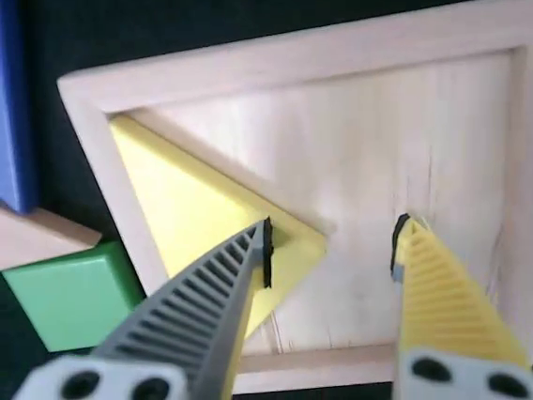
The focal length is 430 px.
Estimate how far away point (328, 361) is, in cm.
15.0
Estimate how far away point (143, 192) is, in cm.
11.9
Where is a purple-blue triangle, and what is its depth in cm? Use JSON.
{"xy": [17, 174], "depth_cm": 11.8}
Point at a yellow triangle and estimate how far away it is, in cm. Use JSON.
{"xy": [194, 207], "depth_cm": 12.1}
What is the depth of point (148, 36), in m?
0.105
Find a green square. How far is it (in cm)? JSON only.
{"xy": [76, 297], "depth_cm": 13.3}
